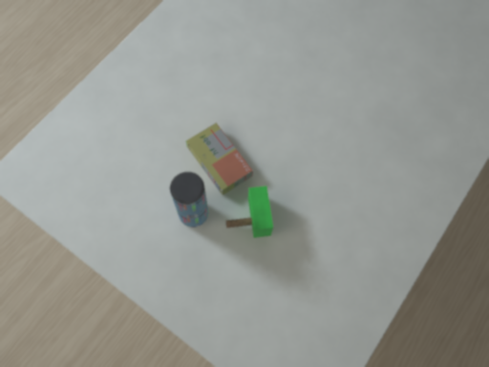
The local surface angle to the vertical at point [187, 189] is 90 degrees.
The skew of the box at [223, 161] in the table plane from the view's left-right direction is 55 degrees.
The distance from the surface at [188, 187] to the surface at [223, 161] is 15 cm.
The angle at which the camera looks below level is 69 degrees.
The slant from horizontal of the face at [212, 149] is 0 degrees.
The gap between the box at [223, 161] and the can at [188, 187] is 3 cm.
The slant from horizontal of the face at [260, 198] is 0 degrees.
